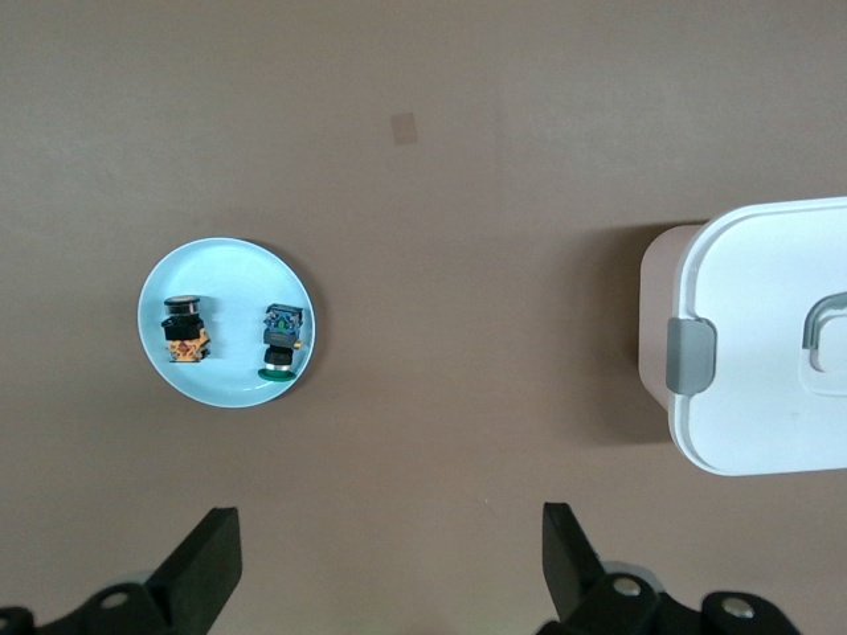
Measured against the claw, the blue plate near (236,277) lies left.
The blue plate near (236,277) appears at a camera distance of 54.8 centimetres.
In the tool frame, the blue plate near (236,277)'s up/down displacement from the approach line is 7.8 centimetres up.
